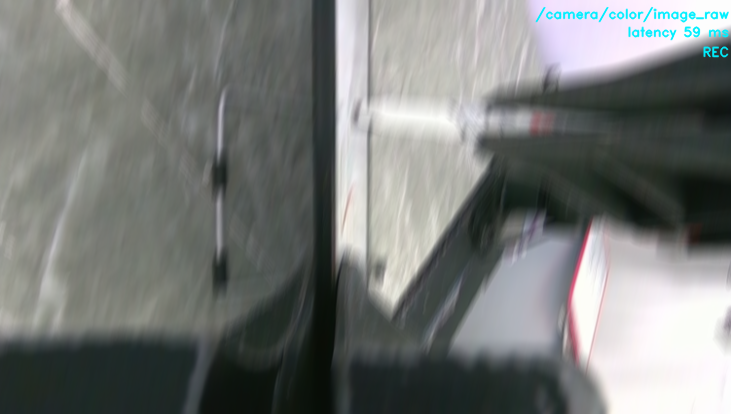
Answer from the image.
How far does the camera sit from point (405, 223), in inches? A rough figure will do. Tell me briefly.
I'd estimate 19 inches.
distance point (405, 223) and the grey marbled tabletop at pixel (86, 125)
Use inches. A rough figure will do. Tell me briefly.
It comes to 13 inches.
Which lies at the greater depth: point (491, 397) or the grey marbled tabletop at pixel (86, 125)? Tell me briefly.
The grey marbled tabletop at pixel (86, 125) is the more distant one.
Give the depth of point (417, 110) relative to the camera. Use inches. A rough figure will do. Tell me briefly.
Looks like 6 inches.
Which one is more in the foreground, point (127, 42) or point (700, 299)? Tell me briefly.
That would be point (127, 42).
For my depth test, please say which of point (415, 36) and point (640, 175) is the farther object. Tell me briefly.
That's point (415, 36).
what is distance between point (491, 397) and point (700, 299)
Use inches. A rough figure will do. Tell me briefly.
I'd say 58 inches.
